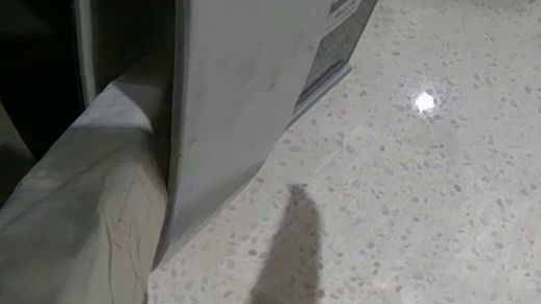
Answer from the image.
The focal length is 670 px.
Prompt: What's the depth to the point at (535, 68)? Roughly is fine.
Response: about 14in

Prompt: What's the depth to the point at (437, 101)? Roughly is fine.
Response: about 13in

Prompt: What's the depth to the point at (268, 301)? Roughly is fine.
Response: about 11in

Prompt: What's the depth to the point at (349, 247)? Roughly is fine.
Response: about 11in

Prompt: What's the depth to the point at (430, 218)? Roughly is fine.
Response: about 12in

